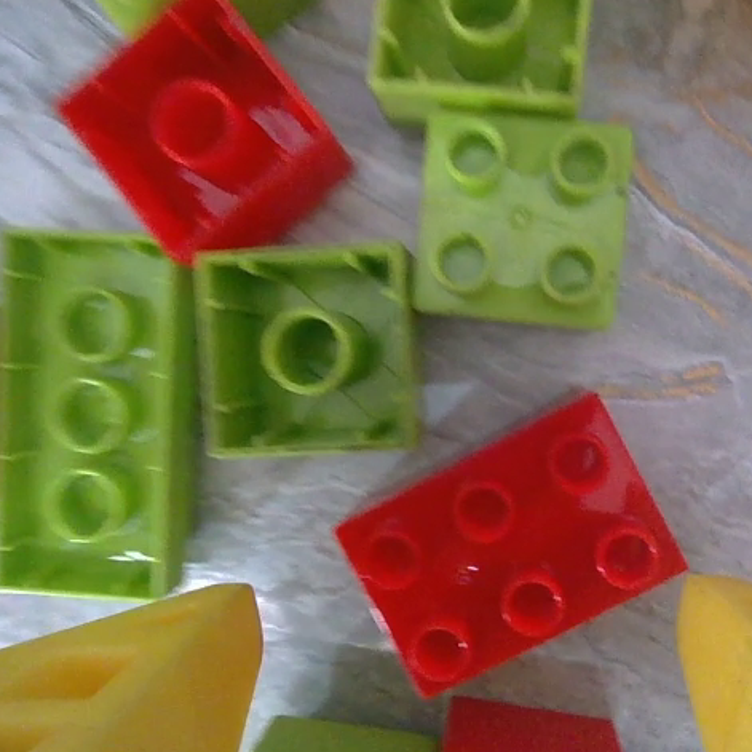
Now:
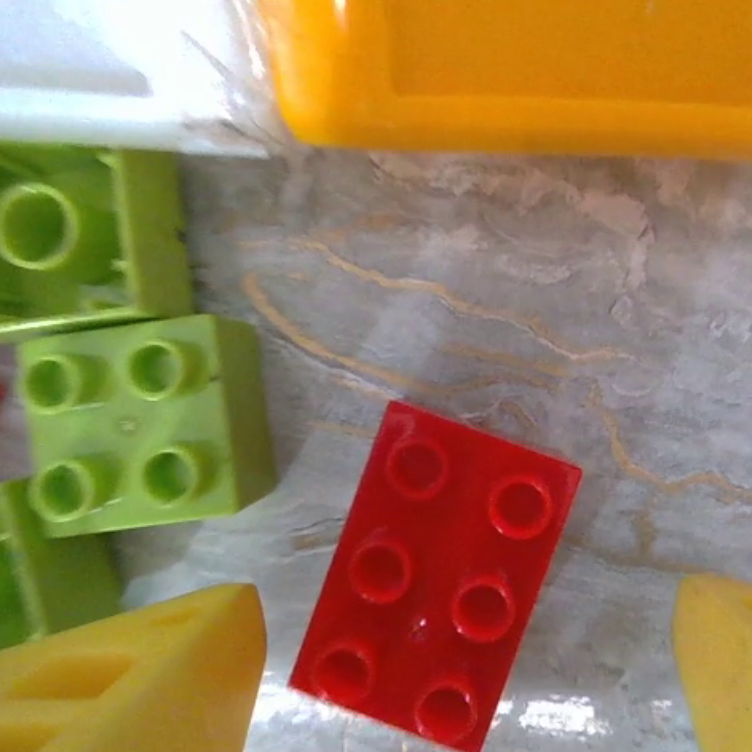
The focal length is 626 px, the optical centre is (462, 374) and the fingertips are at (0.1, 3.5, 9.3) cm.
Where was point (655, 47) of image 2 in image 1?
out of view
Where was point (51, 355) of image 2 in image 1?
[482, 126]
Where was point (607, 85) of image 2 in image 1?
out of view
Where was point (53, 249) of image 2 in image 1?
[499, 23]
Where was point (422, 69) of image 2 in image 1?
out of view
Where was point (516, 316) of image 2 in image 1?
out of view
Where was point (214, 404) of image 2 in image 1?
[616, 217]
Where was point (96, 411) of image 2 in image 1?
[500, 194]
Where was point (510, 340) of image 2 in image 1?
out of view
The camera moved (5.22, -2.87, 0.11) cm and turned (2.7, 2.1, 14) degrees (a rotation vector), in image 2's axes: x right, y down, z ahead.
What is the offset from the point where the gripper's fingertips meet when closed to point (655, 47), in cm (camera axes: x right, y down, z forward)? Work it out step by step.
Match in image 1: out of view, so can't triangulate
Depth by eye: about 7.6 cm
Right of the camera = (x - centre x) * depth / focal length = (655 - 462) * 7.6 / 626 = 2.3 cm
Down from the camera = (y - centre y) * depth / focal length = (47 - 374) * 7.6 / 626 = -4.0 cm
Offset = (right, down, depth) - fingertips = (2.3, -4.0, 7.6) - (0.1, 3.5, 9.3) = (2.2, -7.5, -1.7) cm
Between the fingers? no
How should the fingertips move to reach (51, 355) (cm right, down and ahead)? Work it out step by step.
Match in image 1: (482, 126)
Lens distortion: small
Without the rotation = (482, 126) rotated by (-2.7, -2.1, -14) degrees = (403, 164)
Parallax in x = 403 - 51 = 352 px
Pixels from centre = 403 - 462 = -59 px
Depth = (focal length * move right - pixels from centre * move ahead) / parallax = (626 * 5.22 - (-59) * 0.11) / 352 = (3267.72 - (-6.49)) / 352 = 3274.21 / 352 = 9.3 cm
Right of the camera = (x - centre x) * depth / focal length = (51 - 462) * 9.3 / 626 = -6.1 cm
Down from the camera = (y - centre y) * depth / focal length = (355 - 374) * 9.3 / 626 = -0.3 cm
Offset = (right, down, depth) - fingertips = (-6.1, -0.3, 9.3) - (0.1, 3.5, 9.3) = (-6.2, -3.8, 0.0) cm
Between the fingers? no
